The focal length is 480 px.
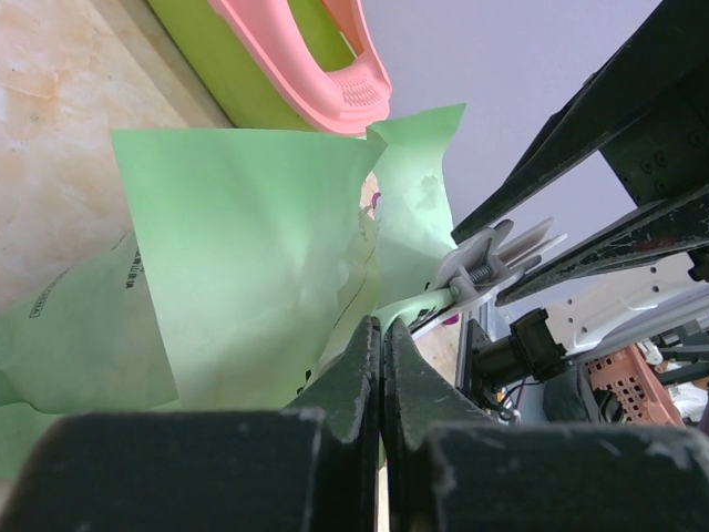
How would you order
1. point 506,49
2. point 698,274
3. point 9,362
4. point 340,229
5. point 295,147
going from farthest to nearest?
point 506,49 > point 698,274 > point 9,362 > point 340,229 > point 295,147

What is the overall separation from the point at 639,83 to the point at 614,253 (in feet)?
0.18

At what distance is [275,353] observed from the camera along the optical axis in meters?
0.15

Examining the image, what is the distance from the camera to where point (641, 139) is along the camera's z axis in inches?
6.66

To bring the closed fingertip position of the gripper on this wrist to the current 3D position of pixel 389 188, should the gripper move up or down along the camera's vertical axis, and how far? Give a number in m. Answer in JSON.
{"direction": "up", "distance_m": 0.049}

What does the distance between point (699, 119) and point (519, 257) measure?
7.5 cm

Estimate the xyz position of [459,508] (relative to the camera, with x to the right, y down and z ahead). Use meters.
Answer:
(0.007, 0.015, 0.030)

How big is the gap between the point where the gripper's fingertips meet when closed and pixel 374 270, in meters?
0.04

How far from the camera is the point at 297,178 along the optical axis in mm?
156

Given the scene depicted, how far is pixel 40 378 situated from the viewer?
0.651 ft

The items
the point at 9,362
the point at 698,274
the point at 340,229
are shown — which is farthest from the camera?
the point at 698,274

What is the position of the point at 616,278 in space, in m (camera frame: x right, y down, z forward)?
(0.283, 0.014, 0.497)

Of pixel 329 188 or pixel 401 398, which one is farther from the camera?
pixel 329 188

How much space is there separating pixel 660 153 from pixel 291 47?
326mm

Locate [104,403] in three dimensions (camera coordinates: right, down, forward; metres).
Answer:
(-0.096, 0.053, 0.189)

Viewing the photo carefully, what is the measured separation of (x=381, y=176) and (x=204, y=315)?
86mm

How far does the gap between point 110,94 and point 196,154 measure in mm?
283

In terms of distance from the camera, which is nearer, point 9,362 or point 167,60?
point 9,362

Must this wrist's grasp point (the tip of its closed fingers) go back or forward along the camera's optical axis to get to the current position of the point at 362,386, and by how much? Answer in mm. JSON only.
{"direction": "back", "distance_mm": 59}

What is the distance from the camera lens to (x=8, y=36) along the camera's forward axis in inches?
12.23

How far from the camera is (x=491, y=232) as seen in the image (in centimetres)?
18.0

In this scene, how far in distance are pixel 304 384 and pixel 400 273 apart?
5.6cm

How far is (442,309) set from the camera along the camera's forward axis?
181 mm

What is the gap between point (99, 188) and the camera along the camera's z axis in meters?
0.31

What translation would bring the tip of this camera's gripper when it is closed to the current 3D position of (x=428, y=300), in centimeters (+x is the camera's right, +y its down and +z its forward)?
(1.7, -0.7, 2.1)

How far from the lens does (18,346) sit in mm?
204
